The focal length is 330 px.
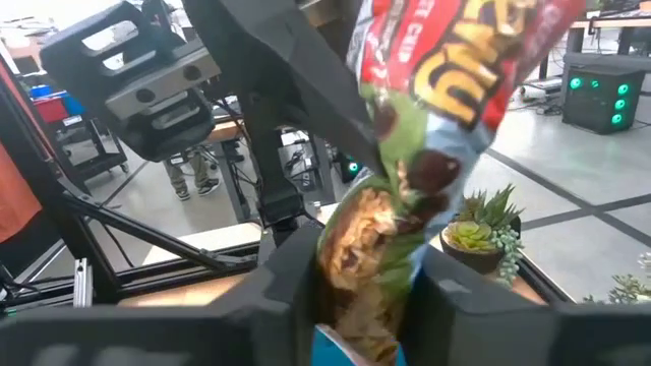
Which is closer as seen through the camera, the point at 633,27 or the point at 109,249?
the point at 109,249

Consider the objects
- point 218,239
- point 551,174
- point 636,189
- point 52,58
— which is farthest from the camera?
point 551,174

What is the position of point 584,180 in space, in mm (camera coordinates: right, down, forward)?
(1847, -2, 2307)

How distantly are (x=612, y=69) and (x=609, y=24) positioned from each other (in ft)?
1.261

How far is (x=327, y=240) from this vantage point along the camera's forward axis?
81 mm

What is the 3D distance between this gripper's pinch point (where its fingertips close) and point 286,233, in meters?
0.528

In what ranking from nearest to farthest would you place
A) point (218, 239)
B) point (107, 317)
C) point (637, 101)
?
1. point (107, 317)
2. point (218, 239)
3. point (637, 101)

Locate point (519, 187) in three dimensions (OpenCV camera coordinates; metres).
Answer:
(1.409, 0.049, 2.360)

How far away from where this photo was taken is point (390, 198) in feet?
0.235

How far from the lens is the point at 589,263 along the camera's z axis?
1.628 metres

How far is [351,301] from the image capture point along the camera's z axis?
78mm

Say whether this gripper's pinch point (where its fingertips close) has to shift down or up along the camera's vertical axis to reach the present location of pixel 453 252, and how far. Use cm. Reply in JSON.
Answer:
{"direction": "down", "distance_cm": 9.7}

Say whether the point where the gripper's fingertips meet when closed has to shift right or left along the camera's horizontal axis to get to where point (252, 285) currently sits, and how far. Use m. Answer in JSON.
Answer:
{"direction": "left", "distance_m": 0.024}

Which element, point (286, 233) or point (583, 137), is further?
point (583, 137)

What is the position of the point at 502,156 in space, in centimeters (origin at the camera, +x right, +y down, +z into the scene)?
(157.1, -21.9, 287.5)

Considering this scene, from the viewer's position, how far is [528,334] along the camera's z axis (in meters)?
0.043

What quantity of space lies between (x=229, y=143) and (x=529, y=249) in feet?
5.866

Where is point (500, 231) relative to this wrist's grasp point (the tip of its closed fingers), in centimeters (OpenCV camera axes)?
(26.7, 6.1, 40.5)

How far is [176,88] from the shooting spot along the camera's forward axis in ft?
0.450

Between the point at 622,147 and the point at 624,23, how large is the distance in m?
1.030

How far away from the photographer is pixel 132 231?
586mm

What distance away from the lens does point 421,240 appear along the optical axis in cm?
7.1

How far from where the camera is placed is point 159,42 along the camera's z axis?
0.134m

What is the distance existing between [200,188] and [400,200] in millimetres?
3082

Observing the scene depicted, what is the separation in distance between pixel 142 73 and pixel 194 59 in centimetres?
2.1

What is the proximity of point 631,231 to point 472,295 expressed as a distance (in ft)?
7.890
